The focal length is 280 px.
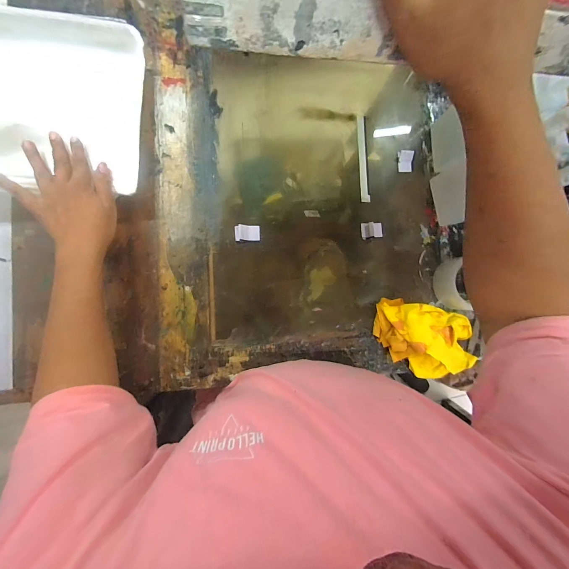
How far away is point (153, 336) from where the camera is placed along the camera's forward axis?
466mm

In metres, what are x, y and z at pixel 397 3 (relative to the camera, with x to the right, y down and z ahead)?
(0.073, -0.181, 0.179)

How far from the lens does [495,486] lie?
0.695 feet

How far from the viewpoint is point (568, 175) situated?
13.46 inches

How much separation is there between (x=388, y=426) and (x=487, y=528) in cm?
9.6

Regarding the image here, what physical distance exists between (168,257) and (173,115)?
25.1 centimetres

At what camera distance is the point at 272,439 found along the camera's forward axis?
26.0 cm

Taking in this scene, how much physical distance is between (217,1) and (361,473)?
36.8 centimetres

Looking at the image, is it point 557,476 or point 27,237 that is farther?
point 27,237

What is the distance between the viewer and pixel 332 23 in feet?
0.647

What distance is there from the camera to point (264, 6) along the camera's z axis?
7.37 inches

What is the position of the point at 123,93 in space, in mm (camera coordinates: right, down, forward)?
(-259, -307, 445)

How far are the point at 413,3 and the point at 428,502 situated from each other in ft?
1.126

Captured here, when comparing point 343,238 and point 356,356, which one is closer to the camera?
point 356,356

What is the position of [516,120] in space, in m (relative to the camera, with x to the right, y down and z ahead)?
(0.171, -0.121, 0.204)

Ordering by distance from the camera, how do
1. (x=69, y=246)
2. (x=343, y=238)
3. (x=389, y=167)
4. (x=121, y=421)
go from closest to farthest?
(x=121, y=421), (x=69, y=246), (x=389, y=167), (x=343, y=238)

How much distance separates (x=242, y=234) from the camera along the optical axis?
1.586 ft

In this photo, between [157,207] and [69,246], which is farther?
[157,207]

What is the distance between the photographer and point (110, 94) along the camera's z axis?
1.452 ft

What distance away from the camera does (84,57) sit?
1.403 ft

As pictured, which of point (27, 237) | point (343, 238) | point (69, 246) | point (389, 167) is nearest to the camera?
point (69, 246)

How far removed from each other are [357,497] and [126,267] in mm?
451

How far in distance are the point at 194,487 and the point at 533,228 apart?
0.345 metres
